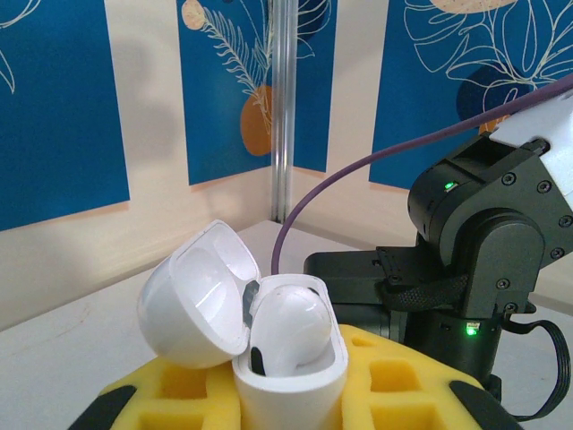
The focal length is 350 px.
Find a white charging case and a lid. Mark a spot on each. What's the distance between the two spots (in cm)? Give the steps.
White charging case: pixel (289, 391), depth: about 5.6 cm
Lid: pixel (192, 305), depth: about 6.0 cm
Offset across the image: about 2.1 cm
Depth offset = 6.0 - 5.6 = 0.4 cm
Distance = sqrt(offset across the image^2 + depth offset^2) = sqrt(2.1^2 + 0.4^2) = 2.1 cm
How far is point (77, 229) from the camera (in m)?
0.552
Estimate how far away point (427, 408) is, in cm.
5.7
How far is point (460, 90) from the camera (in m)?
0.621
